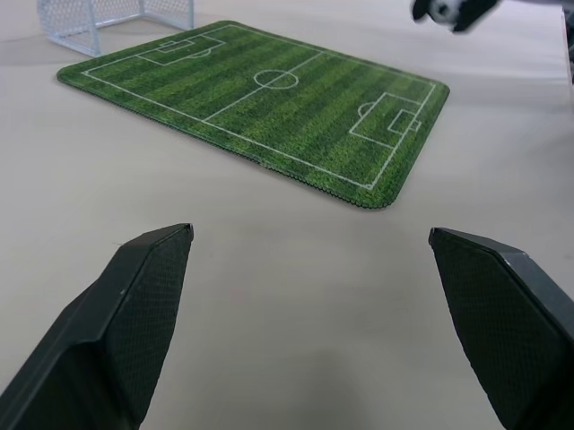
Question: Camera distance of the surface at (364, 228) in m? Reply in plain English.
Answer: Depth: 0.159 metres.

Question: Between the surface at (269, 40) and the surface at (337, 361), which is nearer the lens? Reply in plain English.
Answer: The surface at (337, 361) is closer.

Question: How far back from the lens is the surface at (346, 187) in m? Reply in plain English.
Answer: I'd estimate 0.177 metres.

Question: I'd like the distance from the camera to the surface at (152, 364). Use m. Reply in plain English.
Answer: Maybe 0.072 metres.

